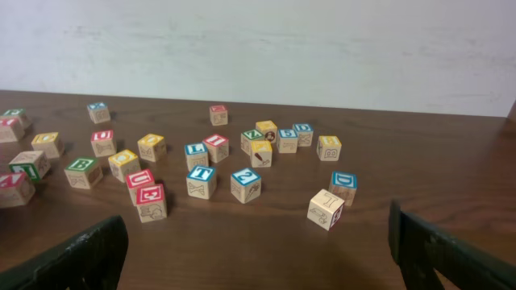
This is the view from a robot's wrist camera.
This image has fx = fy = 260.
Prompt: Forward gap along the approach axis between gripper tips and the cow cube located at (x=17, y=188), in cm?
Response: 18.6cm.

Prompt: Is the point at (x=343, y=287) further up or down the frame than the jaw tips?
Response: Down.

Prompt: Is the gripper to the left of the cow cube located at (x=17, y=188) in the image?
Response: no

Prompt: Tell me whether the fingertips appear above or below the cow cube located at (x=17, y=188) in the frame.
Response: Below.

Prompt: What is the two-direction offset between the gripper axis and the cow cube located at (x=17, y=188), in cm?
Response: Left 28.6cm, down 10.5cm.

